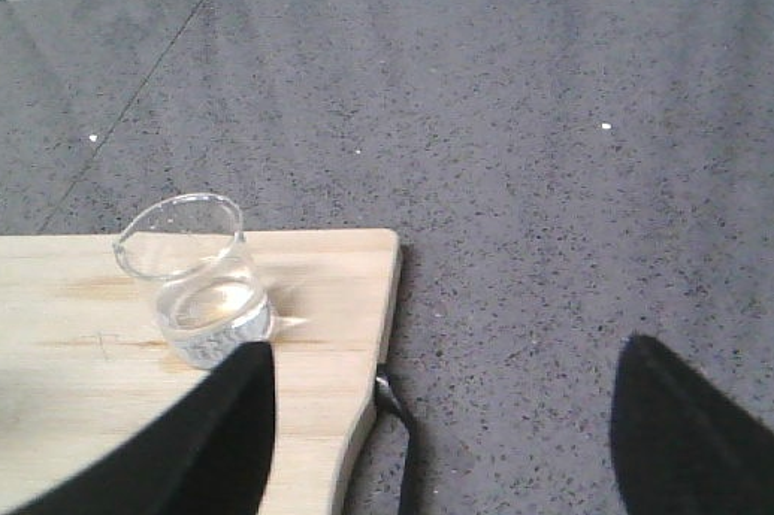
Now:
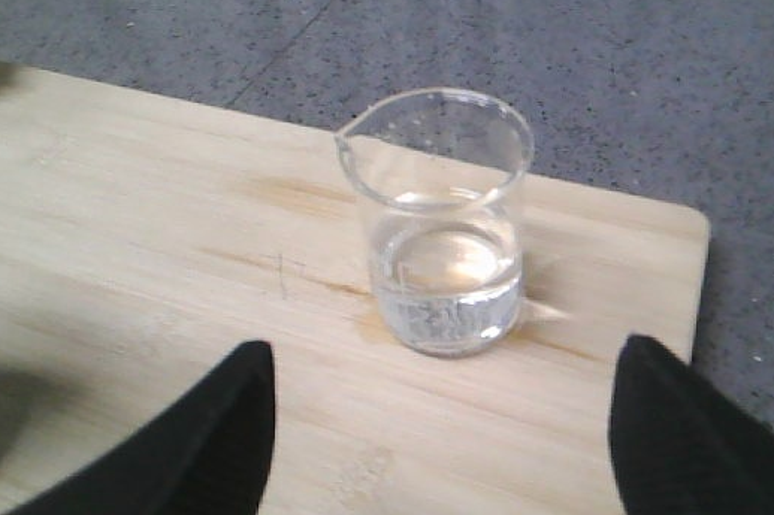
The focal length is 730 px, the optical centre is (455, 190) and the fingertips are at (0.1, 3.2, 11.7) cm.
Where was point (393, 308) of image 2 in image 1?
[182, 346]
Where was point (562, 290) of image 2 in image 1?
[302, 304]
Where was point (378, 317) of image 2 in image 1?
[175, 355]
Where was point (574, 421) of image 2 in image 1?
[309, 382]
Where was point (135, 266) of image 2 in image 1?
out of view
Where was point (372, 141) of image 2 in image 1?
[140, 240]
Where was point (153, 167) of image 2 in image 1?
out of view
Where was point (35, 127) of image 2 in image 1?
out of view
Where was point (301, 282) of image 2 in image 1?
[117, 347]
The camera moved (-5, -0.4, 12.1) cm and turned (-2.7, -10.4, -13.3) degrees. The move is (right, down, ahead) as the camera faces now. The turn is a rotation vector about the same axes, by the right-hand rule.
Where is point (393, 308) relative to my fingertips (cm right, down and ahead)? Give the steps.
Same point in image 1: (182, 346)
Lens distortion: small
Corrected for the turn = (182, 346) rotated by (2.7, 10.4, 13.3) degrees = (303, 255)
Parallax in x = 303 − 393 = -90 px
Pixels from centre = 303 − 455 = -152 px
Depth = (focal length × move right − pixels from centre × move ahead) / parallax = (730 × (-5) − (-152) × 12.1) / (-90) = (-3650 − (-1839.2)) / (-90) = -1810.8 / (-90) = 20.1 cm
Right of the camera = (x − centre x) × depth / focal length = (393 − 455) × 20.1 / 730 = -1.7 cm
Down from the camera = (y − centre y) × depth / focal length = (308 − 190) × 20.1 / 730 = 3.2 cm
From the fingertips = (right, down, depth) − fingertips = (-1.7, 3.2, 20.1) − (0.1, 3.2, 11.7) = (-1.8, 0.0, 8.4) cm
Between the fingers? no
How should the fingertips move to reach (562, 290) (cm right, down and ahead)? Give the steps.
Same point in image 1: (302, 304)
Lens distortion: small
Corrected for the turn = (302, 304) rotated by (2.7, 10.4, 13.3) degrees = (419, 245)
Parallax in x = 419 − 562 = -143 px
Pixels from centre = 419 − 455 = -36 px
Depth = (focal length × move right − pixels from centre × move ahead) / parallax = (730 × (-5) − (-36) × 12.1) / (-143) = (-3650 − (-435.6)) / (-143) = -3214.4 / (-143) = 22.5 cm
Right of the camera = (x − centre x) × depth / focal length = (562 − 455) × 22.5 / 730 = 3.3 cm
Down from the camera = (y − centre y) × depth / focal length = (290 − 190) × 22.5 / 730 = 3.1 cm
From the fingertips = (right, down, depth) − fingertips = (3.3, 3.1, 22.5) − (0.1, 3.2, 11.7) = (3.2, -0.1, 10.8) cm
Between the fingers? no
